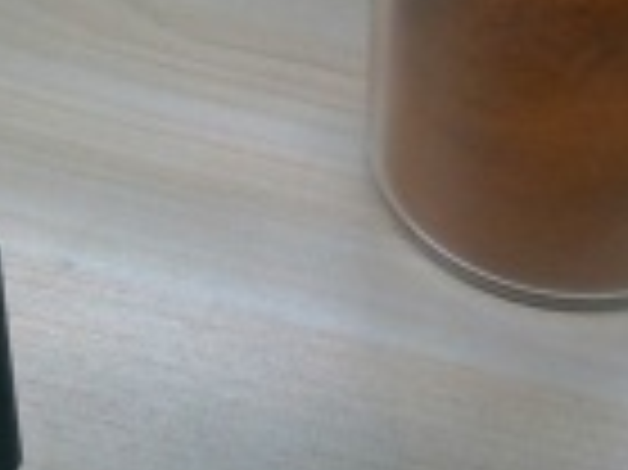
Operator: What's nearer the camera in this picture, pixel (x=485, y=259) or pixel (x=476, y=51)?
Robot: pixel (x=476, y=51)
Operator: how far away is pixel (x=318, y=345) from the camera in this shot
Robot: about 6.4 inches
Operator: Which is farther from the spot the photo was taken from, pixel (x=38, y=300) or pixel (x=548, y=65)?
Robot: pixel (x=38, y=300)
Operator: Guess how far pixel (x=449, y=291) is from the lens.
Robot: about 6.7 inches
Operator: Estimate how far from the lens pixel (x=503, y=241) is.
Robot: about 6.1 inches
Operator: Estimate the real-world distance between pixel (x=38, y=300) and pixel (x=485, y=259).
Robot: about 3.0 inches
